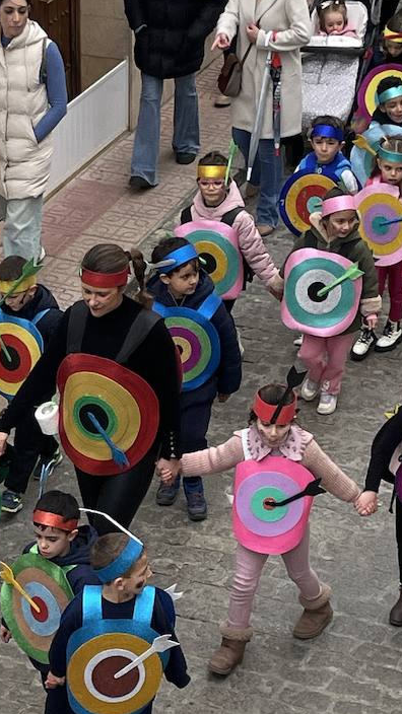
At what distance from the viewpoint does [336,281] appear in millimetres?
8526

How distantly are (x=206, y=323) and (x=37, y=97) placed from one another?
2527mm

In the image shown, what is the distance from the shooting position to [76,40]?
12418 mm

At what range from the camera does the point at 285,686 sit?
279 inches

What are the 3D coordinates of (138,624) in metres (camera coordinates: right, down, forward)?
(-0.22, 0.92, 5.84)

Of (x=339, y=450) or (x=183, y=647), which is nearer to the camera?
(x=183, y=647)

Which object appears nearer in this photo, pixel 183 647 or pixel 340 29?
pixel 183 647

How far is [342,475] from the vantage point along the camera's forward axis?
6.92 m

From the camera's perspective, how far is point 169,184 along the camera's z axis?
11.9m

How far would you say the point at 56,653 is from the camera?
19.5ft

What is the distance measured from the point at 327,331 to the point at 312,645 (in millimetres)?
1925

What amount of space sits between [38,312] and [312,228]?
1599mm

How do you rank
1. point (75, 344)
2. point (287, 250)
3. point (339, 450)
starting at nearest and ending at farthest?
point (75, 344) → point (339, 450) → point (287, 250)

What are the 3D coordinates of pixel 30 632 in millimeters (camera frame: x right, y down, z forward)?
(-628, 1018, 6253)

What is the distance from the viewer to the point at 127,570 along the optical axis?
18.9 feet

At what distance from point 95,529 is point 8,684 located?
33.3 inches

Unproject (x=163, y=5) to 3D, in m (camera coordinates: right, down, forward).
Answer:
(-0.25, -2.35, 11.35)

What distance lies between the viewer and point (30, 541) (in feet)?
26.6

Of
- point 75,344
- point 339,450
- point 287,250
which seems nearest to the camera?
point 75,344

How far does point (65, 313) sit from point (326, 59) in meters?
4.96

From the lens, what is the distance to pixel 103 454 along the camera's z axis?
23.1 feet

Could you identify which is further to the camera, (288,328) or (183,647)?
(288,328)

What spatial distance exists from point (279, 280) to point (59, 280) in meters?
2.36
